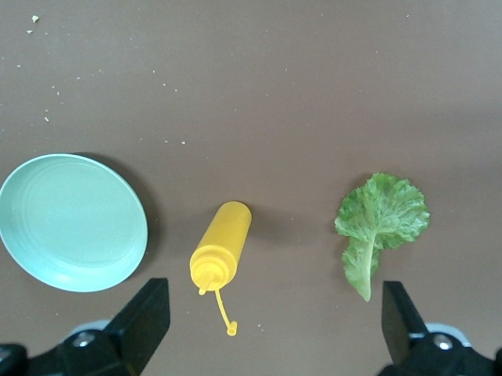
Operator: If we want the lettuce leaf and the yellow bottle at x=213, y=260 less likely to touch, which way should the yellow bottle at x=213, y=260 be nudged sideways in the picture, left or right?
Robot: left
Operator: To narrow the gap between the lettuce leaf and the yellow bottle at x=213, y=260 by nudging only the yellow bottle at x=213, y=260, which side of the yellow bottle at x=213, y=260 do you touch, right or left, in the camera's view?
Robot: left
